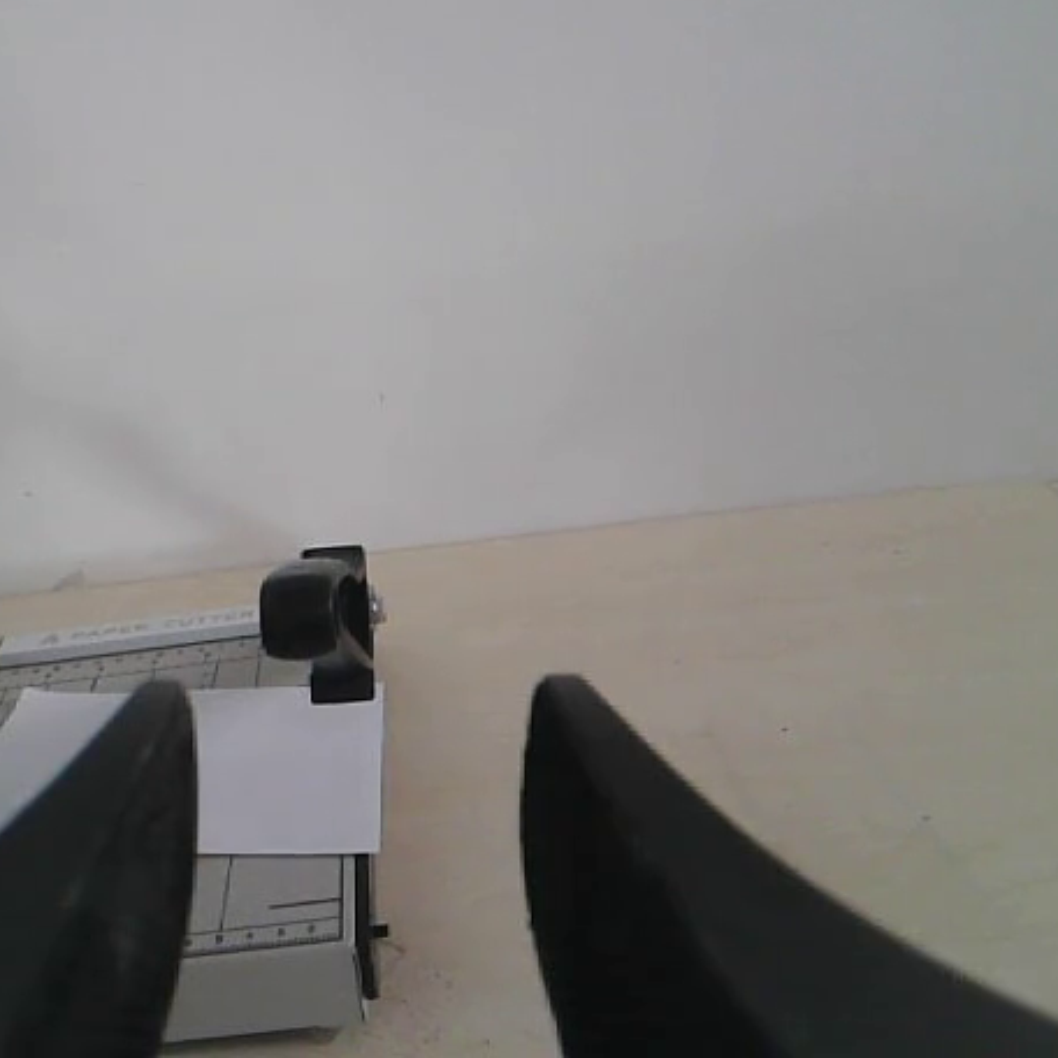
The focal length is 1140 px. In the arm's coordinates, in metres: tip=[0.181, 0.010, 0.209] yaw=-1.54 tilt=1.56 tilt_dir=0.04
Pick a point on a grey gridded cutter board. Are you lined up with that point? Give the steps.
Grey gridded cutter board: pixel (267, 952)
Where the gripper would land if it went straight down: below the image
Error right in the image ~ -0.056 m
Error up in the image ~ 0.186 m
Image right, in the arm's axes = (cos(yaw), sin(yaw)) = (cos(-1.54), sin(-1.54)) = (0.031, -1.000)
Image up, in the arm's axes = (-sin(yaw), cos(yaw)) = (1.000, 0.031)
Move = error right * image right + error up * image up = -0.056 * (0.031, -1.000) + 0.186 * (1.000, 0.031) = (0.184, 0.062) m
Goal = tip + move = (0.181, 0.010) + (0.184, 0.062) = (0.365, 0.072) m
Distance to move = sqrt(0.184**2 + 0.062**2) = 0.194 m
Lined up (within 0.02 m)? 0.194 >= 0.02, so no
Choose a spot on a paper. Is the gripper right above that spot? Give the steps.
Paper: pixel (288, 766)
Where the gripper would land if it went straight down: below the image
Error right in the image ~ -0.055 m
Error up in the image ~ 0.284 m
Image right, in the arm's axes = (cos(yaw), sin(yaw)) = (cos(-1.54), sin(-1.54)) = (0.031, -1.000)
Image up, in the arm's axes = (-sin(yaw), cos(yaw)) = (1.000, 0.031)
Move = error right * image right + error up * image up = -0.055 * (0.031, -1.000) + 0.284 * (1.000, 0.031) = (0.282, 0.064) m
Goal = tip + move = (0.181, 0.010) + (0.282, 0.064) = (0.463, 0.074) m
Distance to move = sqrt(0.282**2 + 0.064**2) = 0.289 m
Lined up (within 0.02 m)? 0.289 >= 0.02, so no
